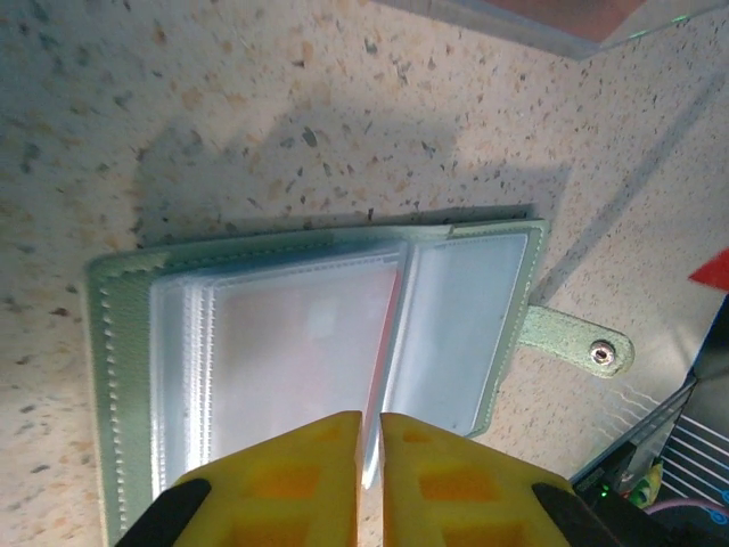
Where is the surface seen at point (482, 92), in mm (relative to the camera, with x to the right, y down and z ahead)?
(36, -55, 135)

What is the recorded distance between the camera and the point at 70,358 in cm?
8.9

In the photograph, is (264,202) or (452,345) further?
(452,345)

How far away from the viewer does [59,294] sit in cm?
8.4

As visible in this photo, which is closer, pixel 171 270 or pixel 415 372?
pixel 171 270

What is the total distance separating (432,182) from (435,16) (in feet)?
0.146

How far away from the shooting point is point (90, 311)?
80 mm

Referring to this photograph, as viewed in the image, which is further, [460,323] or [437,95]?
[460,323]

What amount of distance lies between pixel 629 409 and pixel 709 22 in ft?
1.107

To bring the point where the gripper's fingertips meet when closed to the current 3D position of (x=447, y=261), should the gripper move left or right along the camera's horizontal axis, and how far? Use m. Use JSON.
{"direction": "right", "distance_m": 0.025}

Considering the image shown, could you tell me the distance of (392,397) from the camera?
0.499 feet

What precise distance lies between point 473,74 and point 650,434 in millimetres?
572

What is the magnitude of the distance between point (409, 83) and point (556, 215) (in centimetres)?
10.6

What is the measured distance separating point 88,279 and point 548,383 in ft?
0.808

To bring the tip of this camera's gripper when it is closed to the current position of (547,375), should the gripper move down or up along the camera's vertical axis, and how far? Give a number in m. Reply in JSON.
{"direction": "down", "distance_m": 0.025}

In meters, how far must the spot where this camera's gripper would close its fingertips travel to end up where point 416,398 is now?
0.074

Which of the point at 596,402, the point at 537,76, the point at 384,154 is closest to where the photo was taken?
the point at 384,154

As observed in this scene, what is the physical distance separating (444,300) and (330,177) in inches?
2.43

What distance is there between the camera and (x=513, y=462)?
6.9 centimetres

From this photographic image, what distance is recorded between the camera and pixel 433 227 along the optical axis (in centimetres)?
13.6

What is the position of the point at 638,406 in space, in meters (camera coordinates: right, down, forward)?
(0.274, 0.133, 0.439)

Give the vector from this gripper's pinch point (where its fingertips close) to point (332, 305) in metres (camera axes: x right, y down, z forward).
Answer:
(-0.009, -0.026, 0.018)

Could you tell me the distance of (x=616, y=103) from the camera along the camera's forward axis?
0.187m

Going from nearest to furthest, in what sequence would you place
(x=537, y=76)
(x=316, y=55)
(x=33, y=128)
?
1. (x=33, y=128)
2. (x=316, y=55)
3. (x=537, y=76)

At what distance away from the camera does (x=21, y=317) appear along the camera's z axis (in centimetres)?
8.1

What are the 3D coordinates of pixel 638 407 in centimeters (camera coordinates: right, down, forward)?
(27.5, 13.5, 44.1)

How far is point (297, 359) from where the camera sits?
11.0 centimetres
